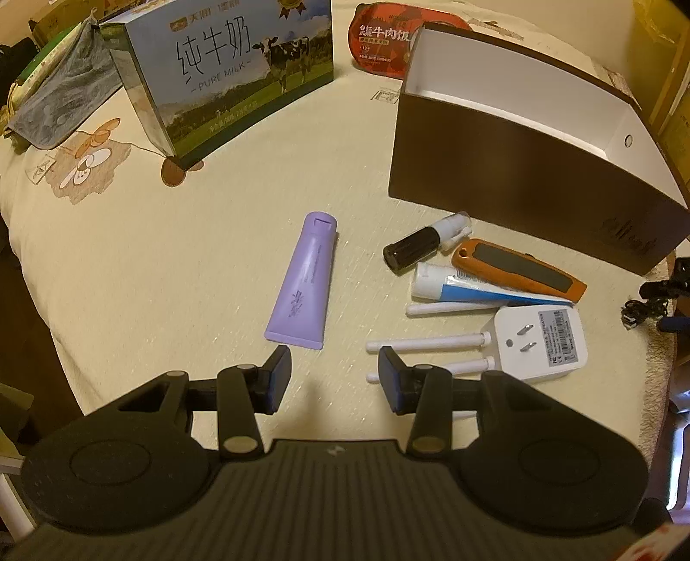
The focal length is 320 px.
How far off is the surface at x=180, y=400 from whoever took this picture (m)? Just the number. 0.08
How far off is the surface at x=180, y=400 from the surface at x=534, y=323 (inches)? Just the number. 9
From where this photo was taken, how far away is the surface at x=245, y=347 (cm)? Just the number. 25
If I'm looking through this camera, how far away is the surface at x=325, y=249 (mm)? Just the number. 264
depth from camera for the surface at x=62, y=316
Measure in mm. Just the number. 264
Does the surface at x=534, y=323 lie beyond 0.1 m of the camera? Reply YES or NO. YES
